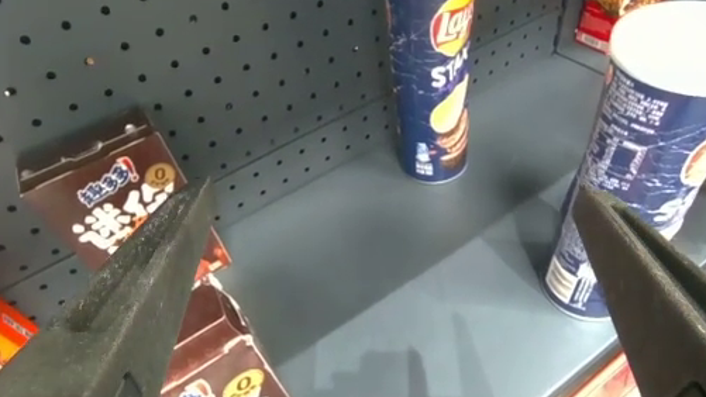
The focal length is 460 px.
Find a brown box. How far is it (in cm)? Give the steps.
Location: (99, 178)
Edge pixels: (49, 221), (152, 125)
Size in the image = √((152 - 49)² + (221 - 125)²) = 141 px
Real size ≈ 9.2 cm
Distance from the camera = focal length · real size / size in the image = 460 · 9.2 / 141 = 30.0 cm
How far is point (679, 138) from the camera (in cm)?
20.9
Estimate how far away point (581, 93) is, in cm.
51.8
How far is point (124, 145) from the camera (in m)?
0.30
